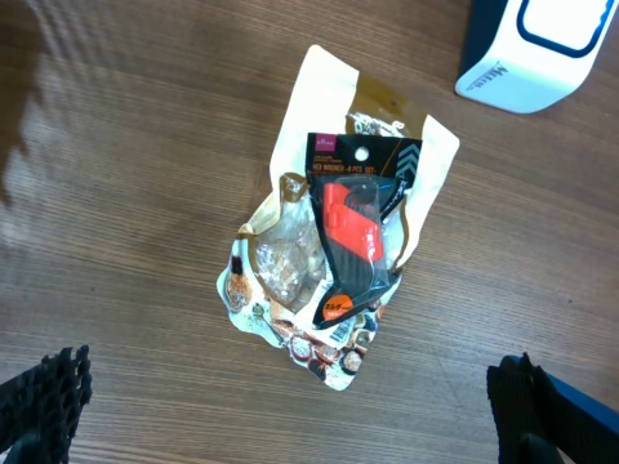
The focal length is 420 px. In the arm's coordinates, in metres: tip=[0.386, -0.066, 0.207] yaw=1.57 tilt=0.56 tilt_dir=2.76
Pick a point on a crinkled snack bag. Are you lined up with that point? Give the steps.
Crinkled snack bag: at (288, 279)
Going straight down, the gripper lands at: (215, 296)
Offset right in the image ≈ 0.047 m
Offset up in the image ≈ 0.015 m
Image right, in the arm's axes = (cos(yaw), sin(yaw)) = (cos(1.57), sin(1.57)) = (0.001, 1.000)
Image up, in the arm's axes = (-sin(yaw), cos(yaw)) = (-1.000, 0.001)
Move = offset right × image right + offset up × image up = 0.047 × (0.001, 1.000) + 0.015 × (-1.000, 0.001) = (-0.015, 0.047) m
Target = tip + move = (0.386, -0.066) + (-0.015, 0.047) = (0.371, -0.019) m
Distance to move = √((-0.015)² + 0.047²) = 0.049 m
Lined up (within 0.02 m)? 0.049 ≥ 0.02, so no
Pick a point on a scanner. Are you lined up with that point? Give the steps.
Scanner: at (530, 47)
Going straight down, the gripper lands at: (215, 296)
Offset right in the image ≈ 0.223 m
Offset up in the image ≈ 0.187 m
Image right, in the arm's axes = (cos(yaw), sin(yaw)) = (cos(1.57), sin(1.57)) = (0.001, 1.000)
Image up, in the arm's axes = (-sin(yaw), cos(yaw)) = (-1.000, 0.001)
Move = offset right × image right + offset up × image up = 0.223 × (0.001, 1.000) + 0.187 × (-1.000, 0.001) = (-0.187, 0.223) m
Target = tip + move = (0.386, -0.066) + (-0.187, 0.223) = (0.199, 0.157) m
Distance to move = √((-0.187)² + 0.223²) = 0.291 m
Lined up (within 0.02 m)? 0.291 ≥ 0.02, so no
